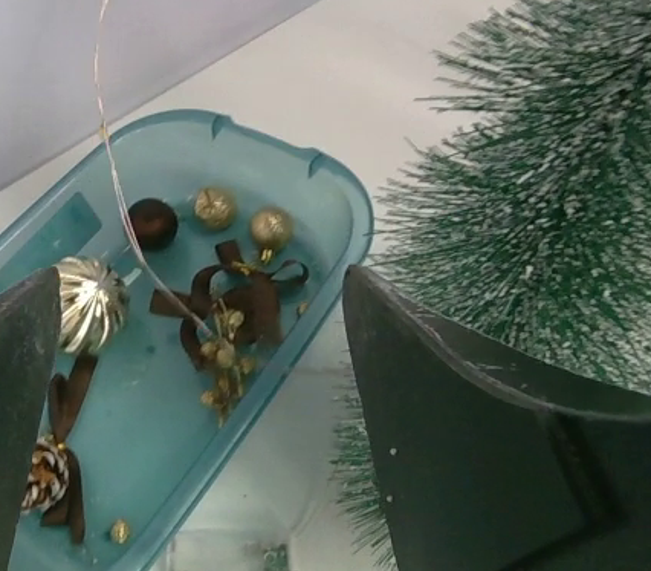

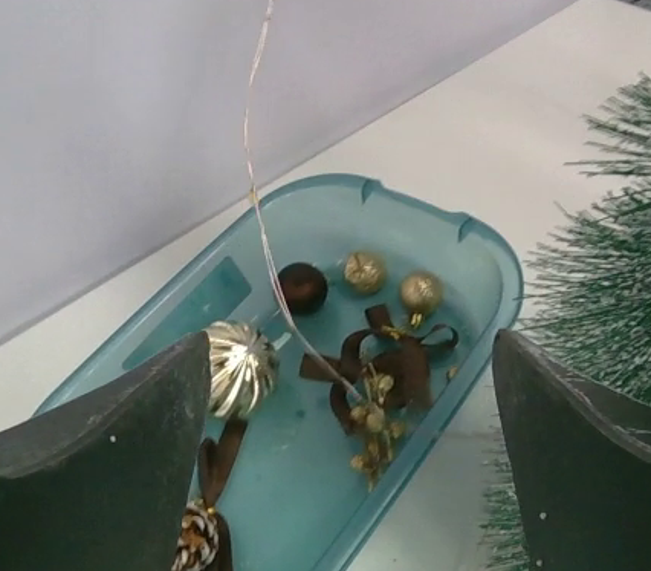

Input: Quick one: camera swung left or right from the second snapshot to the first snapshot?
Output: Right
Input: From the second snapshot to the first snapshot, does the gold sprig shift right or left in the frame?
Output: Left
